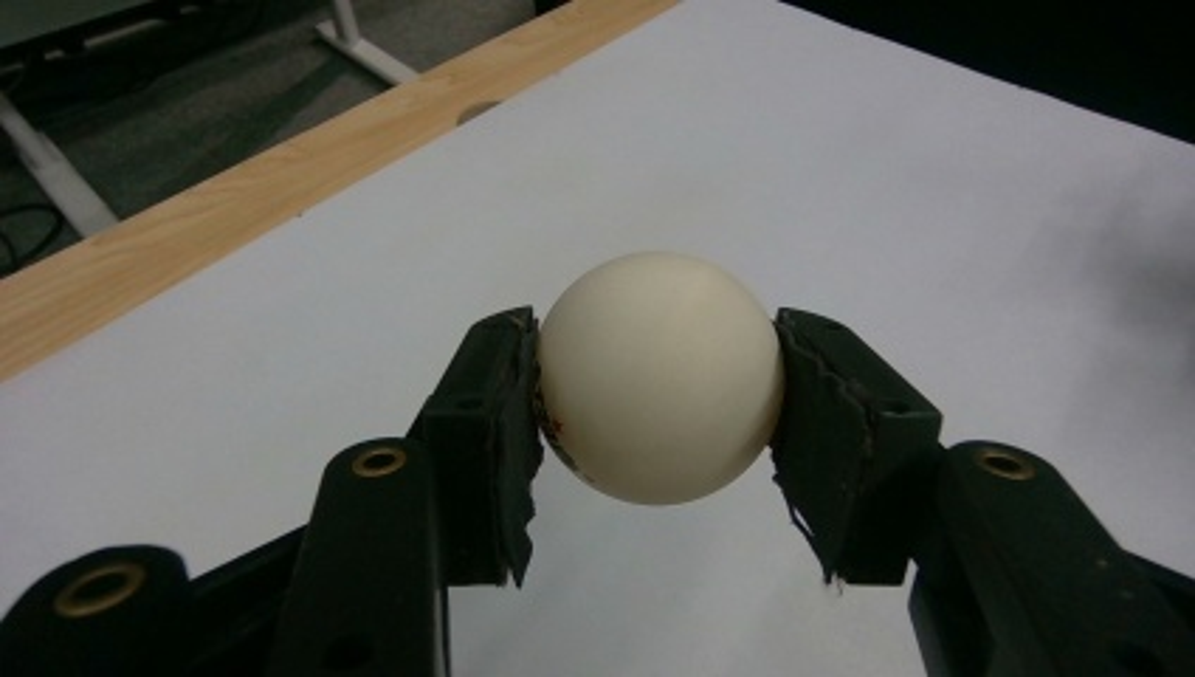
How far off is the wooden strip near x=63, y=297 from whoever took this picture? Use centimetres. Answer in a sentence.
The distance between the lens and the wooden strip near x=63, y=297 is 31.4 centimetres.

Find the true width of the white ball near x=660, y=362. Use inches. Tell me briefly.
For the white ball near x=660, y=362, the width is 1.4 inches.

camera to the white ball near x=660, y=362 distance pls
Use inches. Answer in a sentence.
Relative to the camera, the white ball near x=660, y=362 sits at a depth of 3.5 inches.

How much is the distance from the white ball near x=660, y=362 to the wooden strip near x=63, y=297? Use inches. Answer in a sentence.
The white ball near x=660, y=362 and the wooden strip near x=63, y=297 sit about 14.4 inches from each other.

